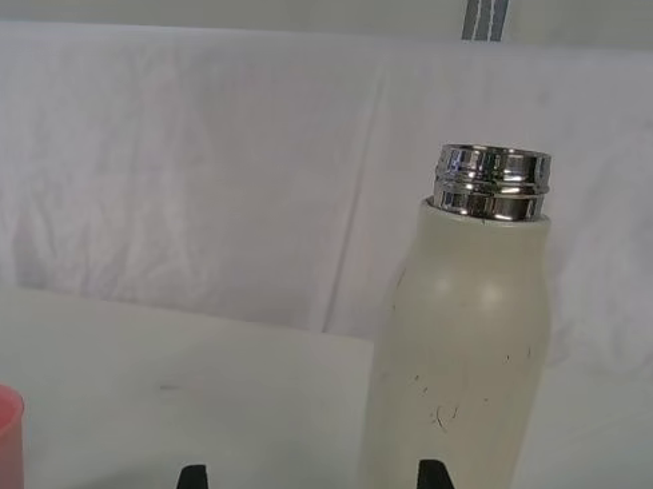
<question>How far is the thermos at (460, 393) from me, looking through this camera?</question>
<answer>The depth is 19.4 cm.</answer>
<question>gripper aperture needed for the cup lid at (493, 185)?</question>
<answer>2.4 cm</answer>
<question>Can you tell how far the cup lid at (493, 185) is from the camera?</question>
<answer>Its depth is about 17.5 cm.</answer>
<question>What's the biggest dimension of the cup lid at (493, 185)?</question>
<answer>Roughly 3.8 cm.</answer>
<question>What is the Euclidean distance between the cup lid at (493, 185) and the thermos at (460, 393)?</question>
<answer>Best guess: 7.5 cm.</answer>
